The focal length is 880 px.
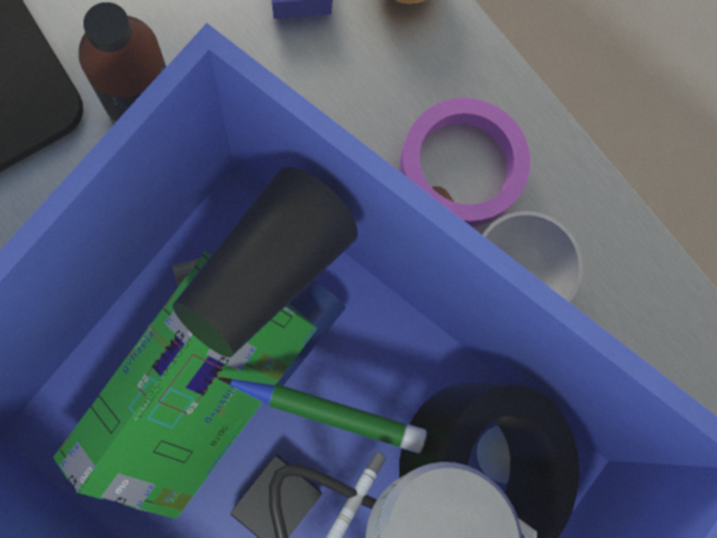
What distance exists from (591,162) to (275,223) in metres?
0.34

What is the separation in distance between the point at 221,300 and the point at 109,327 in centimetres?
22.0

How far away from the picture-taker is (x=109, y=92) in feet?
2.05

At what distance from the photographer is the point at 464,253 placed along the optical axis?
0.50 metres

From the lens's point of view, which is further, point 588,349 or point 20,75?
point 20,75

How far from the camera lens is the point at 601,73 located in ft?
3.55

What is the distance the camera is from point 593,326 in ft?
1.60

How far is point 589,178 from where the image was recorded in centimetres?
73.8

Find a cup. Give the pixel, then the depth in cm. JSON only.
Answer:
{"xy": [266, 260], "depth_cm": 50.9}

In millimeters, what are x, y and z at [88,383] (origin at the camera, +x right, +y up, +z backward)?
(-208, -88, -673)

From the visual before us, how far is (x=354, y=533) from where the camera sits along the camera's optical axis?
667 mm

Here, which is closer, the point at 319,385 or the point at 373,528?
the point at 373,528

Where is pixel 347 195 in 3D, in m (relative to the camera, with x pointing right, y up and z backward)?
(-0.007, 0.047, -0.564)

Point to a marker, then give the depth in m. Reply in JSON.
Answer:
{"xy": [334, 414], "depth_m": 0.562}

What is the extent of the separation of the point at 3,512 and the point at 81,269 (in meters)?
0.16

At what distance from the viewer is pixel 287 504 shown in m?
0.63

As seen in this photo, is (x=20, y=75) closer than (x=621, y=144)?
Yes

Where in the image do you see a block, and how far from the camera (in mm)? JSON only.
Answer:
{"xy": [291, 502], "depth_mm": 626}

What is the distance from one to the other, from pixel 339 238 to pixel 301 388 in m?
0.19

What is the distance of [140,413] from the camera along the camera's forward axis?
1.834 ft
